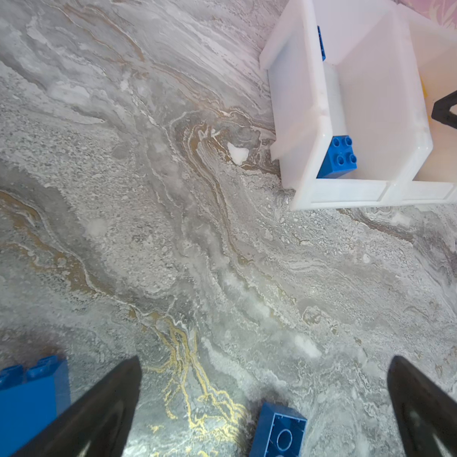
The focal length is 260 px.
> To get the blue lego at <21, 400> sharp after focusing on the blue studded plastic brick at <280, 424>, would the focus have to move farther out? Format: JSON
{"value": "no"}
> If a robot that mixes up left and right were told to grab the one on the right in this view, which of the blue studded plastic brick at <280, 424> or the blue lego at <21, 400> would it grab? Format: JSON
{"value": "the blue lego"}
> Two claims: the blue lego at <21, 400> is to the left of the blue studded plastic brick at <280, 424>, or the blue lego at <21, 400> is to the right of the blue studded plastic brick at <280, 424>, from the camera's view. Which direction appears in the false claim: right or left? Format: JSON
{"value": "right"}
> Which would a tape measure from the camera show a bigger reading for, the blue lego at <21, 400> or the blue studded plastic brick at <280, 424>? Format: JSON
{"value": "the blue studded plastic brick"}
